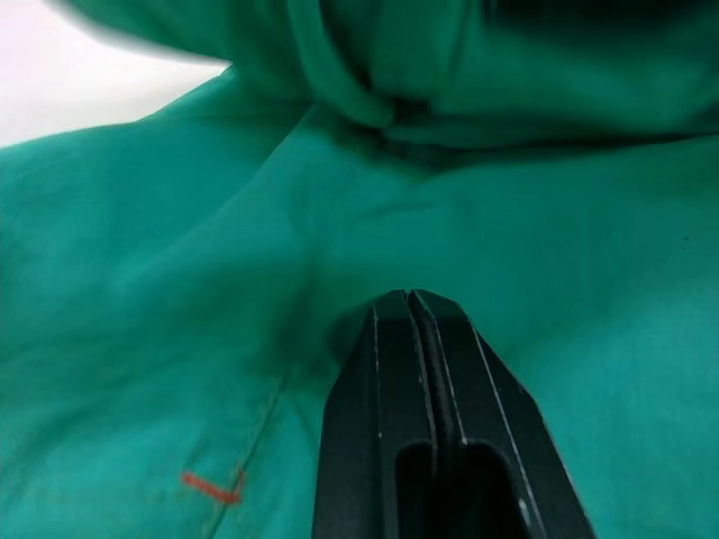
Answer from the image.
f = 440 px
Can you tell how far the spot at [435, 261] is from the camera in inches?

4.1

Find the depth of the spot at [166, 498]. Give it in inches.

2.8

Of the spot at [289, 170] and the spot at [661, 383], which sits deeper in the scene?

spot at [289, 170]

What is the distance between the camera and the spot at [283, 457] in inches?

3.0

